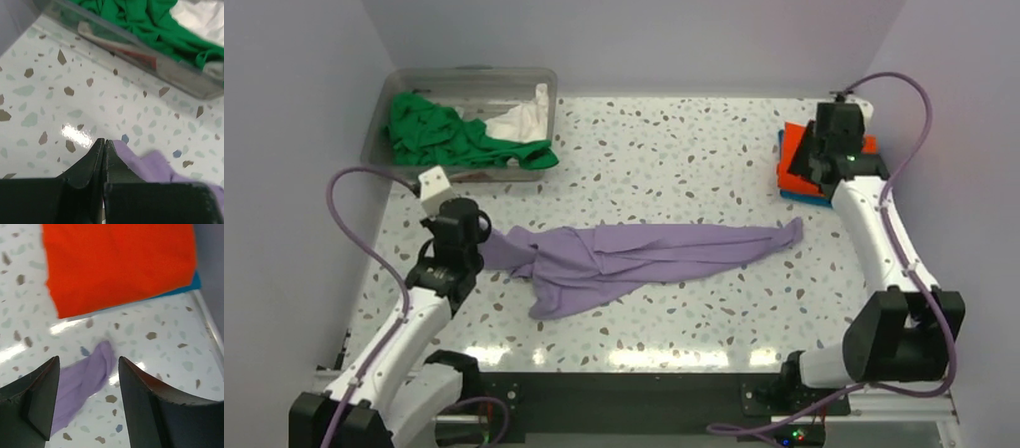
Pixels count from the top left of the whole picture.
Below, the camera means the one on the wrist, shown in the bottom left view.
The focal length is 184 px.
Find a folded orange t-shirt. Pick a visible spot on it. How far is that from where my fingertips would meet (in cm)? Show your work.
Where the fingertips would meet: at (88, 360), depth ≈ 14.9 cm
Folded orange t-shirt: at (119, 266), depth ≈ 25.0 cm
Ahead = object depth - fingertip depth = 25.0 - 14.9 = 10.1 cm
Right of the fingertips ≈ 4.1 cm
Down from the fingertips ≈ -11.7 cm
Straight-line distance = sqrt(ahead^2 + right^2 + down^2) = sqrt(10.1^2 + 4.1^2 + (-11.7)^2) = 16.0 cm
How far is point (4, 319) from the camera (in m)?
0.330
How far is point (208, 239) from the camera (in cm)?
27.7
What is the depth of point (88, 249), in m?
0.259
